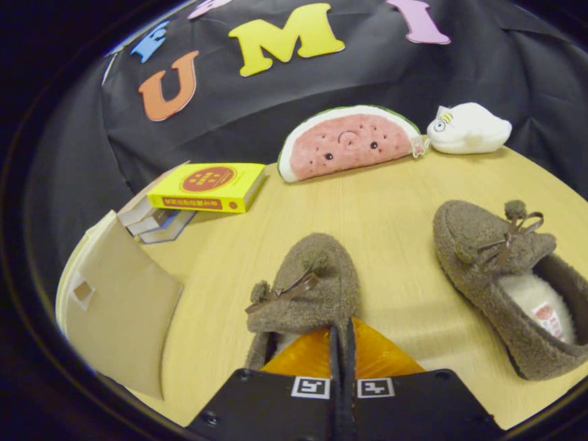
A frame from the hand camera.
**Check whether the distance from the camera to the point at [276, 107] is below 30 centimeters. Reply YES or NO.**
NO

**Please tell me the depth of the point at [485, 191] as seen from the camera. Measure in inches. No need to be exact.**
10 inches

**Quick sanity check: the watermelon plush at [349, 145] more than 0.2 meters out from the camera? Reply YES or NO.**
YES

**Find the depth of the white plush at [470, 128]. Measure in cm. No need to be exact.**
28 centimeters

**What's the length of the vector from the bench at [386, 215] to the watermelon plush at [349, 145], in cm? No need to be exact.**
19 centimeters

